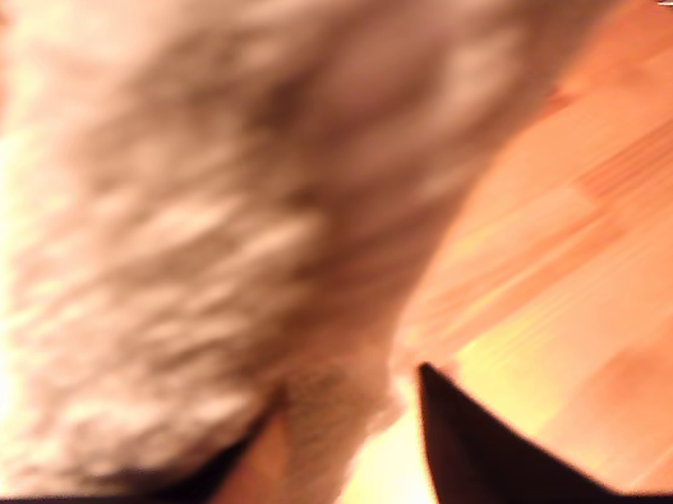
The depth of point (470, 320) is 30.8 centimeters.
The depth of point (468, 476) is 9.5 centimeters.
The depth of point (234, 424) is 9.1 centimeters.
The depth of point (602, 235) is 34.1 centimeters.
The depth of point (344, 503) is 25.7 centimeters.
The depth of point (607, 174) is 36.6 centimeters.
